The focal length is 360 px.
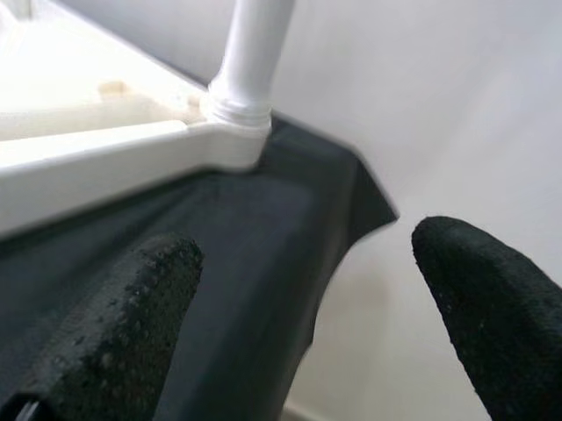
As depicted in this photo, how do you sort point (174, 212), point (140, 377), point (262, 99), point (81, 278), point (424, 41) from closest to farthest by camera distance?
point (140, 377) → point (81, 278) → point (174, 212) → point (262, 99) → point (424, 41)

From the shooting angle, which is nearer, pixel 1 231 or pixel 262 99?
pixel 1 231

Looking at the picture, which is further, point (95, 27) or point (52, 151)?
point (95, 27)

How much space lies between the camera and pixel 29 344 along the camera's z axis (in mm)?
133

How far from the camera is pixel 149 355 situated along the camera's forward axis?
2.68 inches

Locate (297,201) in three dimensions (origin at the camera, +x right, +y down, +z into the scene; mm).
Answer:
(11, -8, 272)

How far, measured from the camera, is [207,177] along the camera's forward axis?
26.1 centimetres

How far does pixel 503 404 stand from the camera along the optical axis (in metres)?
0.066

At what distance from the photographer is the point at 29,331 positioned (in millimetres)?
137

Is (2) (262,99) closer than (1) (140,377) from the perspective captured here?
No

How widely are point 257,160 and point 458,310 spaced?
0.774 feet

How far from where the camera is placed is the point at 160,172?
0.766 ft

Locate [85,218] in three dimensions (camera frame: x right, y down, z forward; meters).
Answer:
(-0.105, 0.004, 0.189)

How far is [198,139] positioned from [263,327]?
5.47 inches

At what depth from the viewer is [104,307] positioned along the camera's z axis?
61 millimetres

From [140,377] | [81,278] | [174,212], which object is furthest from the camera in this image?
[174,212]

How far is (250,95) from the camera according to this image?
0.900 feet

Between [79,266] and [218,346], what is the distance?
7.5cm

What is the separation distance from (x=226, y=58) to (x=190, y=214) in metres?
0.138

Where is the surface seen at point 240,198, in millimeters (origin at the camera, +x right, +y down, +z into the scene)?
(-30, -9, 251)

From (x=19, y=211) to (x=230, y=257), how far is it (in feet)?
0.342

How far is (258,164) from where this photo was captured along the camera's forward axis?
0.991 feet
